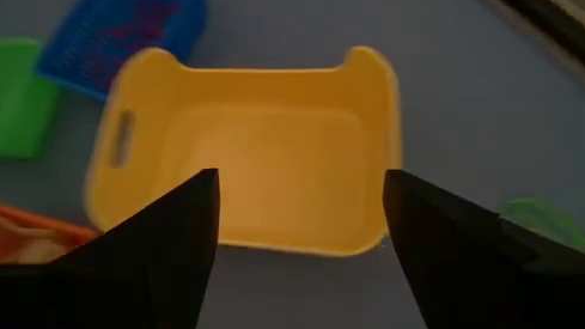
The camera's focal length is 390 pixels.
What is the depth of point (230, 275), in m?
0.303
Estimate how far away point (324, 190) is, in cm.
31.5
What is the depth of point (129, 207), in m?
0.289
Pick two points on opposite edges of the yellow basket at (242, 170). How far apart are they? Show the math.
Physical span ≈ 20.8 cm
Opposite edges: (100, 127), (401, 156)
Span in the image = √((401 − 100)² + (156 − 127)²) = 302 px
